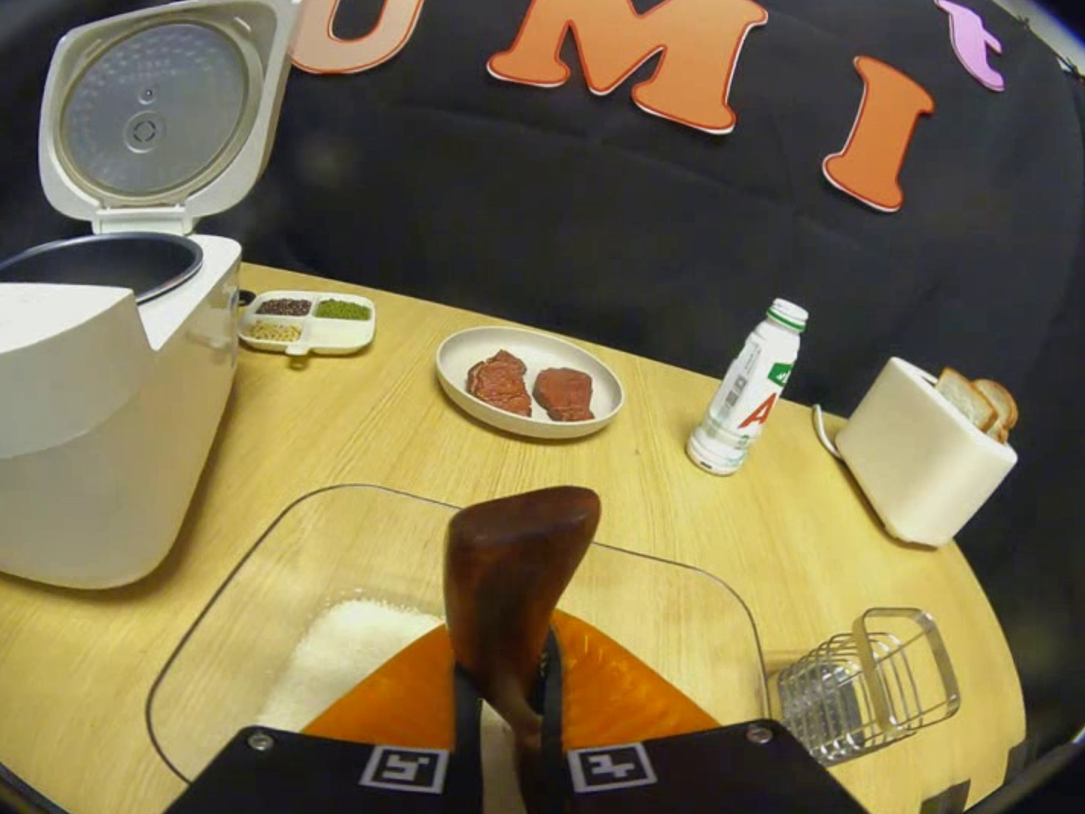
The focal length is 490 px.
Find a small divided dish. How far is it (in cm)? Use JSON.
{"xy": [313, 326], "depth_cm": 54.6}
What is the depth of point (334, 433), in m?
0.400
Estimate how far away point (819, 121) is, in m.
0.478
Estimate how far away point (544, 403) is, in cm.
49.2
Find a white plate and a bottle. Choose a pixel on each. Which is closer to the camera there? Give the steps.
White plate: at (470, 345), depth ≈ 56.0 cm
Bottle: at (761, 368), depth ≈ 40.0 cm
Comparison: 40.0 < 56.0
Closer to the camera: bottle
